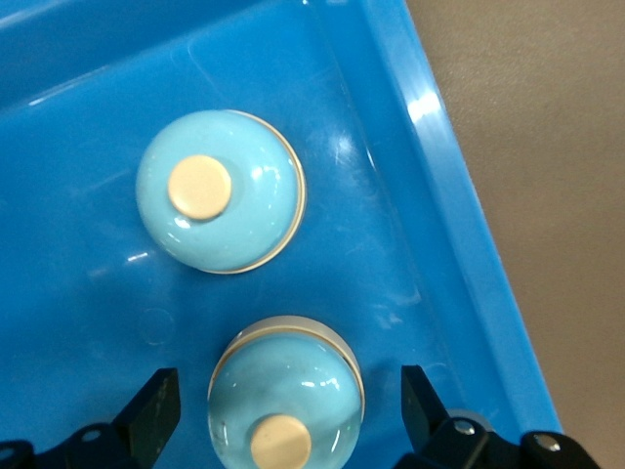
[request] Give me the side offset to the tray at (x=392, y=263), measured from the fingertips. Answer in millimetres.
[reply] Right: 44 millimetres.
[request] In the image seen by the wrist camera, must the arm shift upward or downward to aim at the tray?
[reply] Up.
